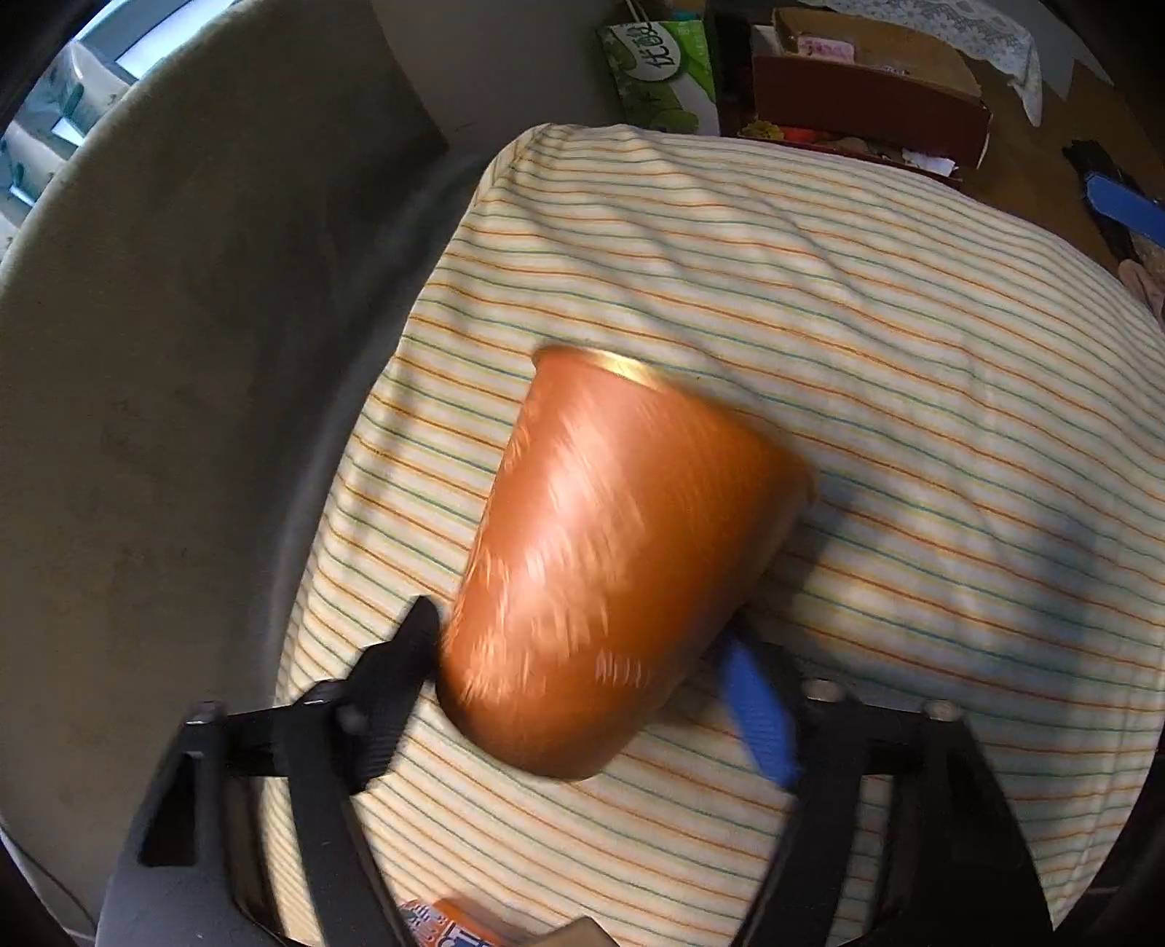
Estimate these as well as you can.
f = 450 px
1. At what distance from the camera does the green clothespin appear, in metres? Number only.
Not found.
2. What distance is the striped cloth seen at [909, 328] from the camera at, in metres? Number only.
0.120
3. I need the width of the orange cup. Use metres. Number only.
0.053
